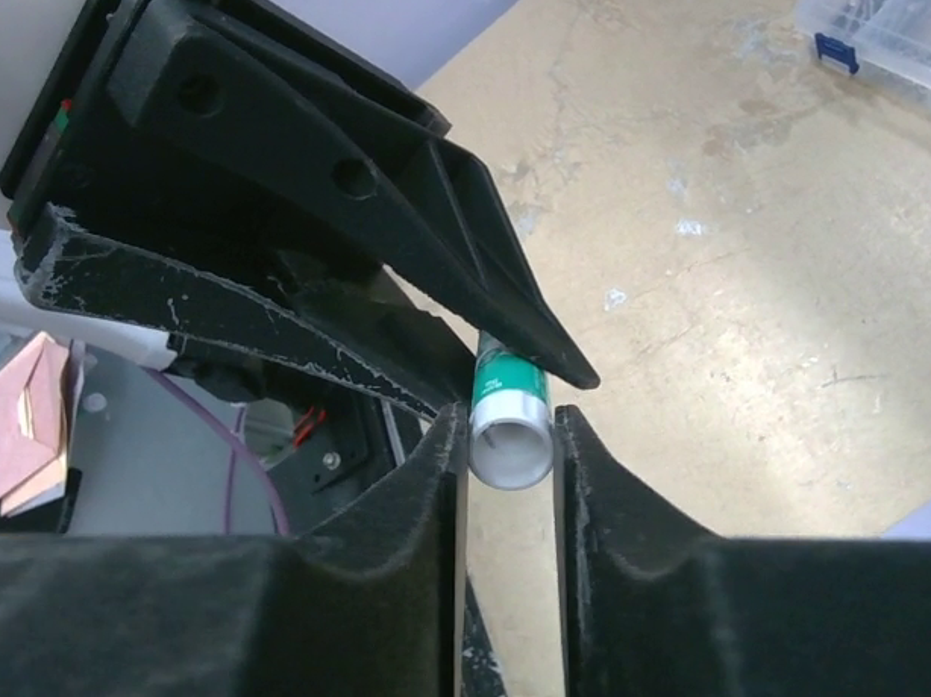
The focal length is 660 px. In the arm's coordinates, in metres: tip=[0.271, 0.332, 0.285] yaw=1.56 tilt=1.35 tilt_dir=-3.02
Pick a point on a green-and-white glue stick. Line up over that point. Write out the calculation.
Green-and-white glue stick: at (510, 385)
Spot straight below the gripper: (511, 464)
Error right in the picture ≈ 0.002 m
Error up in the picture ≈ 0.018 m
Picture right, in the arm's axes = (cos(yaw), sin(yaw)) = (cos(1.56), sin(1.56)) = (0.011, 1.000)
Picture up, in the arm's axes = (-sin(yaw), cos(yaw)) = (-1.000, 0.011)
Move = error right · picture right + error up · picture up = 0.002 · (0.011, 1.000) + 0.018 · (-1.000, 0.011) = (-0.018, 0.002) m
Goal = tip + move = (0.271, 0.332) + (-0.018, 0.002) = (0.253, 0.334) m
Distance to move = √((-0.018)² + 0.002²) = 0.018 m
Lined up already (within 0.02 m)? 0.018 < 0.02, so yes
